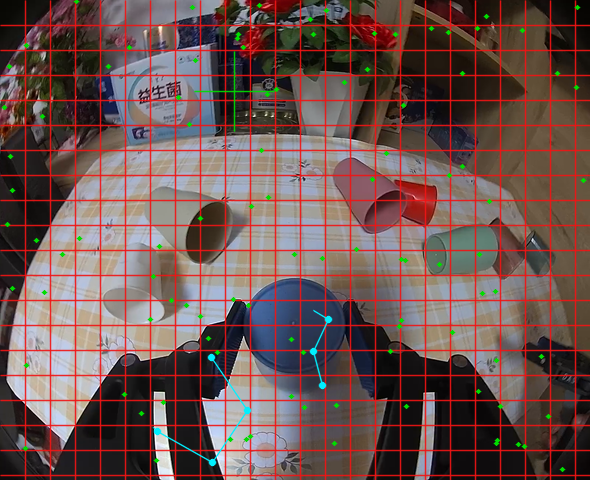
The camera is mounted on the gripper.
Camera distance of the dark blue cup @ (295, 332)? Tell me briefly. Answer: Maybe 100 mm.
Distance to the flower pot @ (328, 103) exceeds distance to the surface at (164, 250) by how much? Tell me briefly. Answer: 122 mm farther.
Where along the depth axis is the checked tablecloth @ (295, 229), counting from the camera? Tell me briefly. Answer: 290 mm from the camera.
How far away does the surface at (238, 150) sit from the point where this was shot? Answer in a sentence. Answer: I'd say 398 mm.
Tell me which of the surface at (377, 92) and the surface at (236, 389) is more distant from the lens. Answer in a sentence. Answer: The surface at (377, 92) is farther.
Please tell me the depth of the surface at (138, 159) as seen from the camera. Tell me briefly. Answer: Close to 373 mm.
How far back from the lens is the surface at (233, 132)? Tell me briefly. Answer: Somewhere near 496 mm.
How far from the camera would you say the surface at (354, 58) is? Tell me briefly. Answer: Roughly 258 mm.
